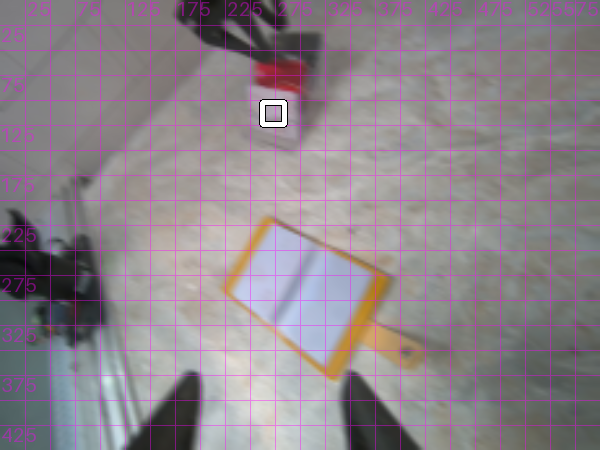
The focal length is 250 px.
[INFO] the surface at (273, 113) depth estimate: 35.4 cm.
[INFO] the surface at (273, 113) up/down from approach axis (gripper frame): 8.0 cm up.
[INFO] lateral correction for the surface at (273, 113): Right.
